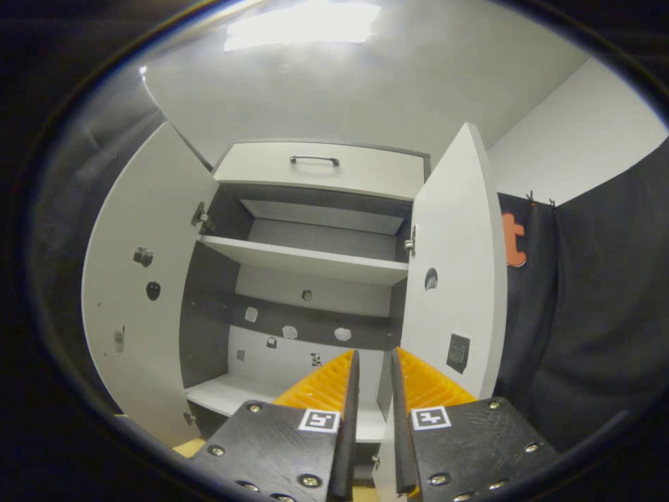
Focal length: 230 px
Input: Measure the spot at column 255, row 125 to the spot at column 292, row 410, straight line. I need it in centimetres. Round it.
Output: ~205 cm
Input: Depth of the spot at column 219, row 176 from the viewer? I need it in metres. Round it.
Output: I'd estimate 0.51 m.
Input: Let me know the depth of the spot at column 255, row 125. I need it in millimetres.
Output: Depth: 1533 mm.
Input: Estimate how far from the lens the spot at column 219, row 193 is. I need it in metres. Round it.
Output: Approximately 0.53 m.
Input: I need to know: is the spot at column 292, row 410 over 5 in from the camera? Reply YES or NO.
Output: NO
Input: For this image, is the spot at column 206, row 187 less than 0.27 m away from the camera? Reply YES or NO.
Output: NO
